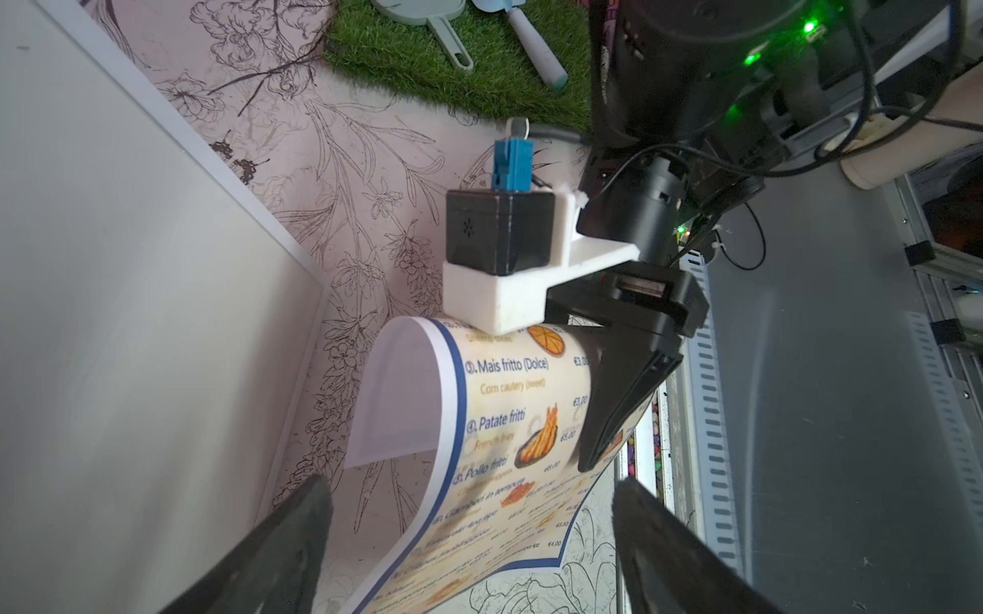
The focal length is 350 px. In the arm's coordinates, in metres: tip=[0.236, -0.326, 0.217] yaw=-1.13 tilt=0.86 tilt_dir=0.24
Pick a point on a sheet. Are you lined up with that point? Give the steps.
Sheet: pixel (511, 415)
Going straight down, the gripper lands at: (461, 487)
Offset right in the picture ≈ 0.019 m
Offset up in the picture ≈ 0.021 m
Picture right, in the arm's axes = (cos(yaw), sin(yaw)) = (cos(-1.13), sin(-1.13)) = (0.427, -0.904)
Picture up, in the arm's axes = (-sin(yaw), cos(yaw)) = (0.904, 0.427)
Move = offset right · picture right + offset up · picture up = 0.019 · (0.427, -0.904) + 0.021 · (0.904, 0.427) = (0.027, -0.008) m
New position = tip + move = (0.236, -0.326) + (0.027, -0.008) = (0.263, -0.334) m
Length of the move = √(0.027² + (-0.008)²) = 0.028 m
Lined up (within 0.02 m)? 0.028 ≥ 0.02, so no
